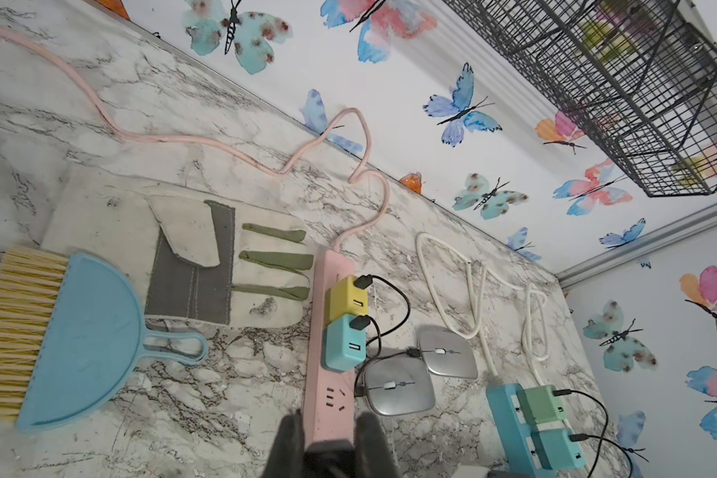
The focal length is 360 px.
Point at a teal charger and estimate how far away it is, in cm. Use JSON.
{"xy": [344, 333], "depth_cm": 33.2}
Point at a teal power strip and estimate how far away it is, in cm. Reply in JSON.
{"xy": [507, 413], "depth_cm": 49.3}
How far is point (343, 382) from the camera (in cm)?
35.9
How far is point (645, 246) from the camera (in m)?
0.785
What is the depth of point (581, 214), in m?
0.749
